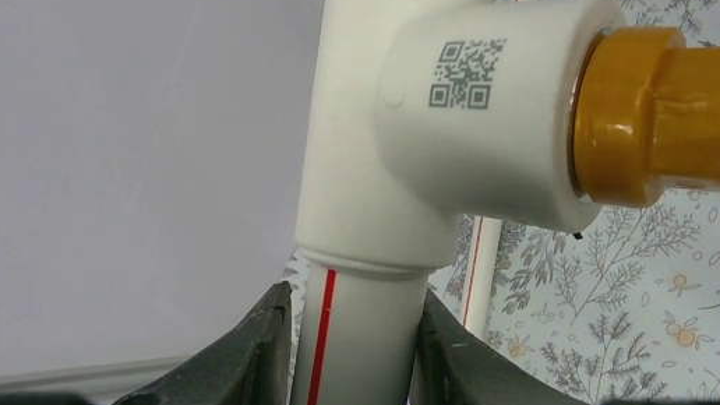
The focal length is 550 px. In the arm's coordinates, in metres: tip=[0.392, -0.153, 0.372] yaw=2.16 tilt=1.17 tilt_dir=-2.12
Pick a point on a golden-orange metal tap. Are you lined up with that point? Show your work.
Golden-orange metal tap: at (669, 113)
Going straight down, the gripper lands at: (699, 294)
Error right in the image: about 0.087 m (measured in the arm's xy plane; from this camera angle, the point appears left of the landing spot)
Error up in the image: about 0.026 m
Image right, in the arm's axes = (cos(yaw), sin(yaw)) = (cos(2.16), sin(2.16)) = (-0.556, 0.831)
Image up, in the arm's axes = (-sin(yaw), cos(yaw)) = (-0.831, -0.556)
Move = error right * image right + error up * image up = 0.087 * (-0.556, 0.831) + 0.026 * (-0.831, -0.556) = (-0.070, 0.058) m
Goal = tip + move = (0.392, -0.153) + (-0.070, 0.058) = (0.322, -0.095) m
Distance to move = sqrt((-0.070)^2 + 0.058^2) = 0.091 m
Lined up (within 0.02 m)? 0.091 >= 0.02, so no
